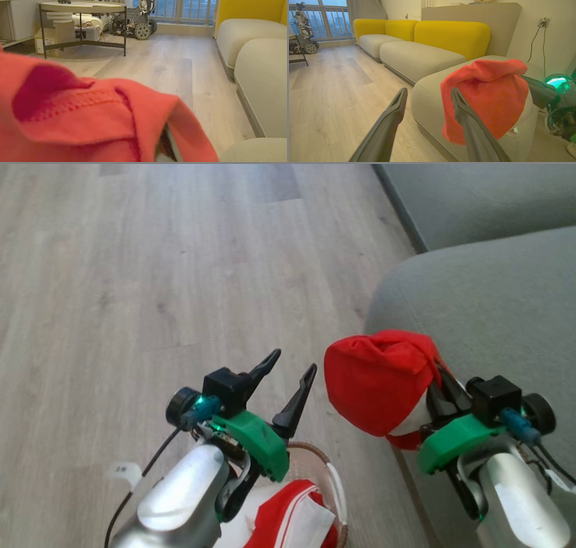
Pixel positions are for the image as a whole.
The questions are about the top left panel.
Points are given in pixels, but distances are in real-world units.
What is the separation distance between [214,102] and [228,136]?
0.382m

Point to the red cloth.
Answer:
(55, 154)

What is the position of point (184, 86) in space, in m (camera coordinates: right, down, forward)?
(0.278, 0.044, 1.769)

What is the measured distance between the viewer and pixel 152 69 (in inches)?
83.68

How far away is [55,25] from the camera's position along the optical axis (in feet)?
7.583

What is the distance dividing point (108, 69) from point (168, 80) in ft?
1.655

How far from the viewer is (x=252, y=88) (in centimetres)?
124.9

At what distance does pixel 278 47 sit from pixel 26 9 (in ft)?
6.367

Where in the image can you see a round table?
[81, 7]

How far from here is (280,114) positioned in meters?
0.881

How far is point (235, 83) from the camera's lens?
1848 millimetres

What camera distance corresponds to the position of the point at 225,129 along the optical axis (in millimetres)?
1262

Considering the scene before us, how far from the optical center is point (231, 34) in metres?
1.967

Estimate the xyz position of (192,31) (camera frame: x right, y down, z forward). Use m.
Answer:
(0.687, -0.680, 3.665)

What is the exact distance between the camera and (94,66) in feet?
6.953
